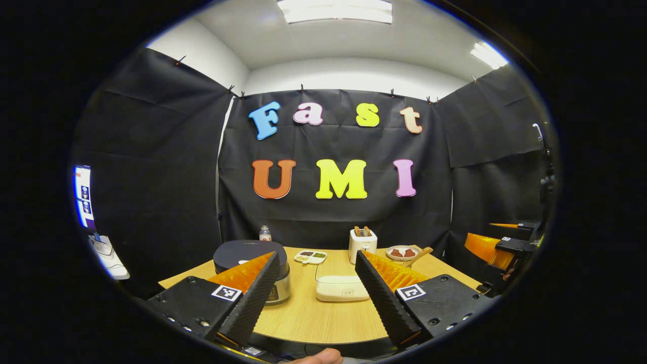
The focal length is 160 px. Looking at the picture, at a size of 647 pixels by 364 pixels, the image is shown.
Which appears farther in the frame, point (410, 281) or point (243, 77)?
point (243, 77)

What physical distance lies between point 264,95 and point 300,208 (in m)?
1.069

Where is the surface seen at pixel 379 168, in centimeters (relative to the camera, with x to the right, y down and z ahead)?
(37.5, -11.6, 101.7)

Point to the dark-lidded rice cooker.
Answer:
(242,253)

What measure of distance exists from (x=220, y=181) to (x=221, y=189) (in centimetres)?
6.6

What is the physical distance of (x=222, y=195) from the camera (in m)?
1.010

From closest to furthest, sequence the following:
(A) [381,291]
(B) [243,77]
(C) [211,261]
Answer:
(A) [381,291] → (C) [211,261] → (B) [243,77]

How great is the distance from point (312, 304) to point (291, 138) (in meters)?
1.063

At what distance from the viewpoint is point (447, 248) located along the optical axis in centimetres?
78.0

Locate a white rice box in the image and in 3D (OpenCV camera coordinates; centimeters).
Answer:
[342, 288], at (5.7, 33.5, 36.2)

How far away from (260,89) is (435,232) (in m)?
1.967

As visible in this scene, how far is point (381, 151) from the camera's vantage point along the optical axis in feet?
3.349

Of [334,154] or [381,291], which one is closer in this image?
[381,291]

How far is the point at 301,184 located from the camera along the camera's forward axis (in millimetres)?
1032

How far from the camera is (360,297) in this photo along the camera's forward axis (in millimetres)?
349

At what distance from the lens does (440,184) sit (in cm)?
89.7

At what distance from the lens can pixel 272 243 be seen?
0.481 metres

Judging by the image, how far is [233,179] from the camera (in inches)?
40.19

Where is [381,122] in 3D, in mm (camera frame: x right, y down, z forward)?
(429, -506, 1048)
